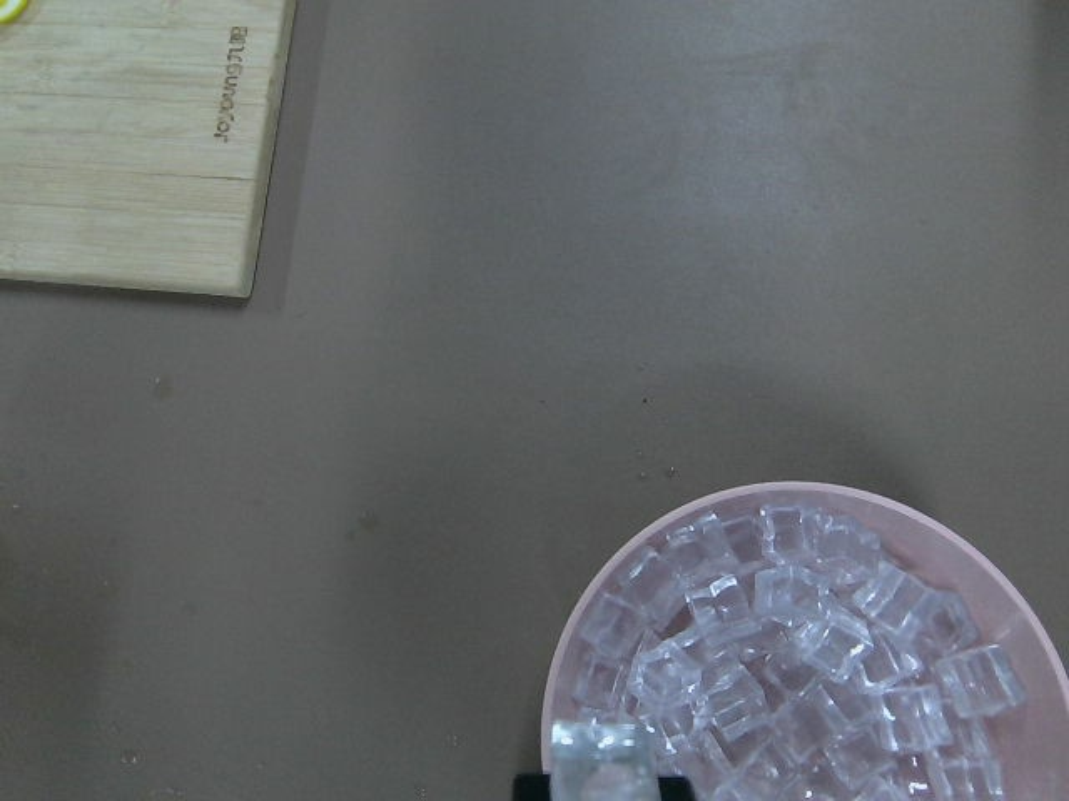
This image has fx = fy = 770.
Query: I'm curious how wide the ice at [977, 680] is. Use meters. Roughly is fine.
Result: 0.03
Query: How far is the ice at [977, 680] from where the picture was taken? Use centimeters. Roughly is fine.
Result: 32
